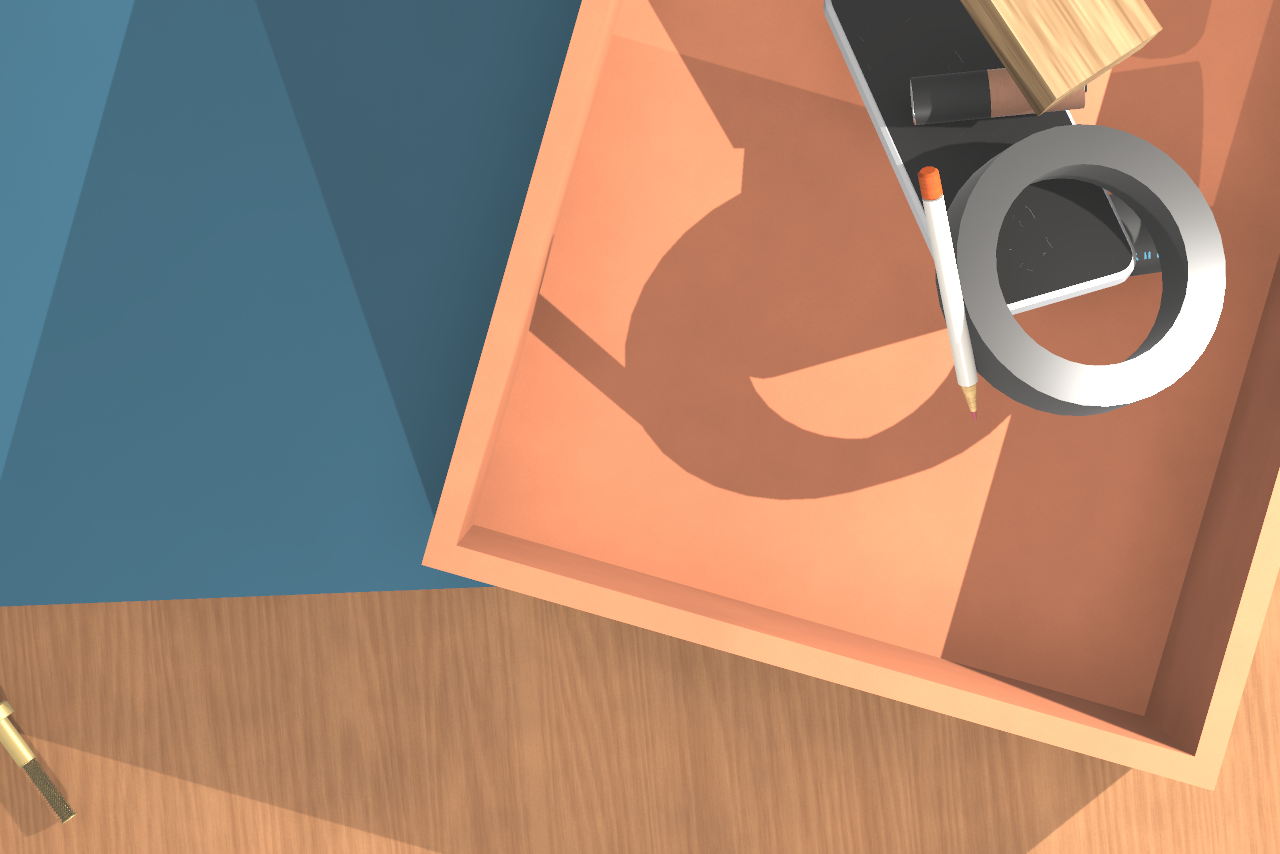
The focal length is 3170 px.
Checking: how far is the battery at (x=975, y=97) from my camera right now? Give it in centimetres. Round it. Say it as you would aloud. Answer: One hundred twenty centimetres.
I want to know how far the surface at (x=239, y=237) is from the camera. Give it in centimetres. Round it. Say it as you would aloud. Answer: One hundred twenty-seven centimetres.
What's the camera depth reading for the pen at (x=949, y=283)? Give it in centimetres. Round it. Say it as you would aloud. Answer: One hundred fifteen centimetres.
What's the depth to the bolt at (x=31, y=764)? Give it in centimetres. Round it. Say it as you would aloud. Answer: One hundred twenty-seven centimetres.
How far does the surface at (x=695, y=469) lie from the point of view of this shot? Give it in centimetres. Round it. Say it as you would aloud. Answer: One hundred twenty-seven centimetres.
